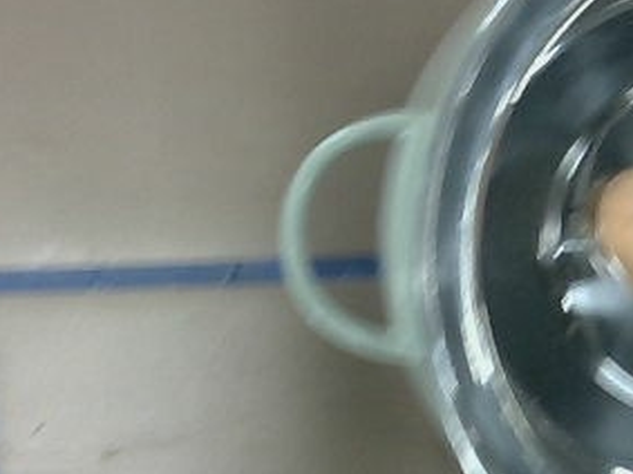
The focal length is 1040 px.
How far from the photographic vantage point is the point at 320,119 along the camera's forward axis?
1.347 ft

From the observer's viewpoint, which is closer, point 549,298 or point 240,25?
point 549,298

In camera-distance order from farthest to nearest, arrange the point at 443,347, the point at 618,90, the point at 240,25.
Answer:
the point at 240,25
the point at 618,90
the point at 443,347

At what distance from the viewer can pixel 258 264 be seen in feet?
1.362

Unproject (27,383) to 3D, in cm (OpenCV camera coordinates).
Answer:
(-11.5, 5.9, 42.1)

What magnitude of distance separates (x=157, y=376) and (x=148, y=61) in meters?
0.124

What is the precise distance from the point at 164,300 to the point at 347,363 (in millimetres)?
77

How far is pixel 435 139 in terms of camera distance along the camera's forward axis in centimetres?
28.1

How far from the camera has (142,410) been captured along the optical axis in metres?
0.421

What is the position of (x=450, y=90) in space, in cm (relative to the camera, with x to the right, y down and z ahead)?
(3.6, -4.0, 28.0)

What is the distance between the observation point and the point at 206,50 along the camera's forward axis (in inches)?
16.14

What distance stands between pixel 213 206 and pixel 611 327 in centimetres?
16.1

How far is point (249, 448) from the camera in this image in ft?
1.380

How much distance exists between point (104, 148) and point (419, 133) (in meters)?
0.166

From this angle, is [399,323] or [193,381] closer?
[399,323]

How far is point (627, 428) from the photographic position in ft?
1.210

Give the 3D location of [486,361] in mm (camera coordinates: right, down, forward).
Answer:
(48, 35, 291)

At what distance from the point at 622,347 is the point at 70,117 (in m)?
0.228

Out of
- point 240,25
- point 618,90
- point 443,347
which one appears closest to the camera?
point 443,347

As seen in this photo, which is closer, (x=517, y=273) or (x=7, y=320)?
(x=517, y=273)

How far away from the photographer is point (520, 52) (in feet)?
0.930

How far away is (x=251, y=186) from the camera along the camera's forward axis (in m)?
0.413

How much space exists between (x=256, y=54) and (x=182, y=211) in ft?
0.222
